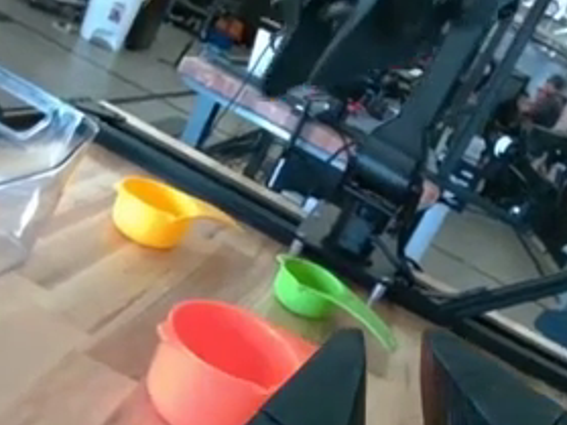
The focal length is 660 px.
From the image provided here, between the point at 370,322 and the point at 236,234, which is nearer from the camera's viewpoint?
the point at 370,322

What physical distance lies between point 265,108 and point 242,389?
153.6cm

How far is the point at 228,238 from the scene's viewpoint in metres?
0.714

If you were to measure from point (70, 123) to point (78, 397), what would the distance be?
0.672 ft

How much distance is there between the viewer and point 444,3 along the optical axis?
0.382m

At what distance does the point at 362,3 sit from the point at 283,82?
0.076 metres

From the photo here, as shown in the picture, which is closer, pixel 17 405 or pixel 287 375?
pixel 17 405

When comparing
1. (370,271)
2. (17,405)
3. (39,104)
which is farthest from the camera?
(370,271)

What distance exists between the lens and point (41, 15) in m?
4.895

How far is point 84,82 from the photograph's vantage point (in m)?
3.865

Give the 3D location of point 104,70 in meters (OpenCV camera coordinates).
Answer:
(-1.126, -0.901, 4.347)

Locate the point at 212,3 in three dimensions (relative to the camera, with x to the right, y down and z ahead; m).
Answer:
(-0.500, -1.504, 4.880)

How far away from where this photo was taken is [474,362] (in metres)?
0.087

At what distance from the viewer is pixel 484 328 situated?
0.773m

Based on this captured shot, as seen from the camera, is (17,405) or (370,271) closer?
(17,405)

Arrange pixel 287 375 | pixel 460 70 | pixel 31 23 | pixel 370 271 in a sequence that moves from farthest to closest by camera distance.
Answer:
pixel 31 23 → pixel 370 271 → pixel 460 70 → pixel 287 375

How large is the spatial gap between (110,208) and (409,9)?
37.0 centimetres

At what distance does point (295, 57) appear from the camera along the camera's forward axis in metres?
0.439

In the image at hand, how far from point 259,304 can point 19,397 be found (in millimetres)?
266

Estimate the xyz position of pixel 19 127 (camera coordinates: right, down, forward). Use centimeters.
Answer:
(-20.3, -6.6, 53.2)

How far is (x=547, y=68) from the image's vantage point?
447.0 centimetres

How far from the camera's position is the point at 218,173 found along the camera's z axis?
2.771ft

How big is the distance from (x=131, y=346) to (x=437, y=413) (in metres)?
0.381
